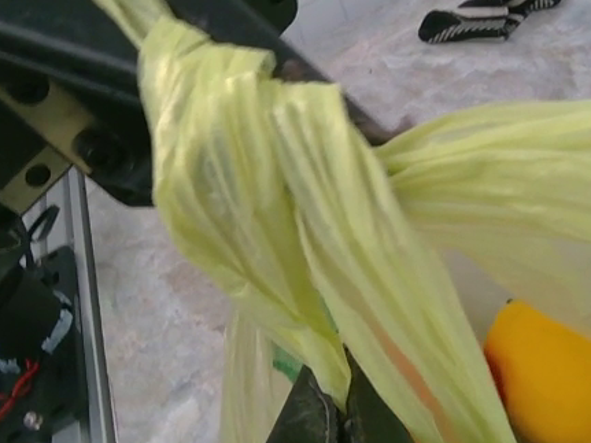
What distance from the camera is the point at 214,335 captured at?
0.412 metres

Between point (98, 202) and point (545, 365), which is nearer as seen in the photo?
point (545, 365)

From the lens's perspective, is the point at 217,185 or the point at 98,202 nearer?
the point at 217,185

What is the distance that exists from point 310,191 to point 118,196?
0.067 m

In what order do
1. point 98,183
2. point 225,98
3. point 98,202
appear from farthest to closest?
point 98,202 > point 98,183 > point 225,98

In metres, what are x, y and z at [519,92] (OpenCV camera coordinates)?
(0.206, -0.118, 0.474)

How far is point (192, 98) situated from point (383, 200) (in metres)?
0.028

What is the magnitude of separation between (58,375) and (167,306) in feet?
0.307

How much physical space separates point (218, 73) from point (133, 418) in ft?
1.209

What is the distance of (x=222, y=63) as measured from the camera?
0.070 m

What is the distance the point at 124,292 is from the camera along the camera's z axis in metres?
0.480

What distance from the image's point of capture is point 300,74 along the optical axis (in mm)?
72

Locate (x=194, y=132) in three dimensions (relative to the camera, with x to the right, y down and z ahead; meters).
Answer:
(-0.013, -0.011, 0.068)

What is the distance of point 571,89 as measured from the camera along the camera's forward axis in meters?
0.452

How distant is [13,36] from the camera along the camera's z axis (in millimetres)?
74

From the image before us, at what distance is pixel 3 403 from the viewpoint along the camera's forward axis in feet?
1.393

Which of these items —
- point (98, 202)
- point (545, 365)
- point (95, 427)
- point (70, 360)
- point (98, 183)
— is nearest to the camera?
point (98, 183)

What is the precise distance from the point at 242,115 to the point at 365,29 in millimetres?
639

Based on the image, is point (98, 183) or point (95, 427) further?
point (95, 427)

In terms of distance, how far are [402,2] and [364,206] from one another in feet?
2.228

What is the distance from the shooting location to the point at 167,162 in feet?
0.229

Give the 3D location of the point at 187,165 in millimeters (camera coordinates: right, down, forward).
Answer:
(-14, -7, 68)

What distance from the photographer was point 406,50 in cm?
59.0
